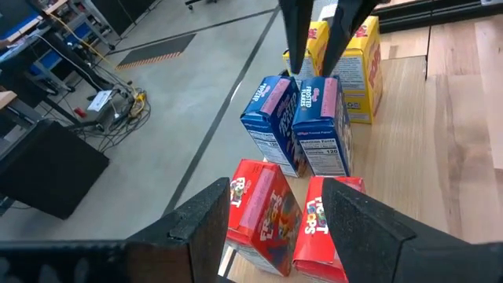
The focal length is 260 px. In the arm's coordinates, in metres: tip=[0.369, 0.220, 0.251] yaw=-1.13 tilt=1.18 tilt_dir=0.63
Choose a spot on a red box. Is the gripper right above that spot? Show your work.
Red box: pixel (317, 260)
Where the gripper would land: (323, 256)
Error right in the picture ≈ -0.004 m
Error up in the picture ≈ -0.001 m
Picture right, in the arm's axes = (cos(yaw), sin(yaw)) = (cos(-1.13), sin(-1.13)) = (0.427, -0.904)
Picture up, in the arm's axes = (-sin(yaw), cos(yaw)) = (0.904, 0.427)
Move = error right × picture right + error up × picture up = -0.004 × (0.427, -0.904) + (-0.001) × (0.904, 0.427) = (-0.003, 0.003) m
Target = tip + move = (0.369, 0.220) + (-0.003, 0.003) = (0.366, 0.223) m
Length of the move = √((-0.003)² + 0.003²) = 0.004 m
Lined up (within 0.02 m)? 0.004 < 0.02, so yes
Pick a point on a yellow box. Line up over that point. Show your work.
Yellow box: pixel (318, 27)
Where the gripper would land: (323, 256)
Error right in the picture ≈ 0.054 m
Error up in the picture ≈ 0.282 m
Picture right, in the arm's axes = (cos(yaw), sin(yaw)) = (cos(-1.13), sin(-1.13)) = (0.427, -0.904)
Picture up, in the arm's axes = (-sin(yaw), cos(yaw)) = (0.904, 0.427)
Move = error right × picture right + error up × picture up = 0.054 × (0.427, -0.904) + 0.282 × (0.904, 0.427) = (0.278, 0.072) m
Target = tip + move = (0.369, 0.220) + (0.278, 0.072) = (0.647, 0.292) m
Length of the move = √(0.278² + 0.072²) = 0.287 m
Lined up to begin with (within 0.02 m)? 0.287 ≥ 0.02, so no
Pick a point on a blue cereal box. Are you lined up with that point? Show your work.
Blue cereal box: pixel (269, 111)
Where the gripper would land: (323, 256)
Error right in the picture ≈ -0.025 m
Error up in the picture ≈ 0.155 m
Picture right, in the arm's axes = (cos(yaw), sin(yaw)) = (cos(-1.13), sin(-1.13)) = (0.427, -0.904)
Picture up, in the arm's axes = (-sin(yaw), cos(yaw)) = (0.904, 0.427)
Move = error right × picture right + error up × picture up = -0.025 × (0.427, -0.904) + 0.155 × (0.904, 0.427) = (0.129, 0.089) m
Target = tip + move = (0.369, 0.220) + (0.129, 0.089) = (0.498, 0.309) m
Length of the move = √(0.129² + 0.089²) = 0.157 m
Lined up (within 0.02 m)? 0.157 ≥ 0.02, so no
